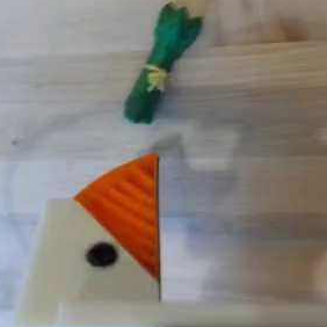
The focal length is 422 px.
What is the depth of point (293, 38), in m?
0.34
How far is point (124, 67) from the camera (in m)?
0.35
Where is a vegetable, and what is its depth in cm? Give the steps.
Position in the image: (161, 64)
Opposite edges: (130, 121), (186, 8)
Span in the image = sqrt((186 - 130)**2 + (121 - 8)**2) = 126 px
True span ~ 9.7 cm
Distance = focal length * true span / span in the image = 422 * 9.7 / 126 = 32.5 cm
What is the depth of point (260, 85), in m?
0.34
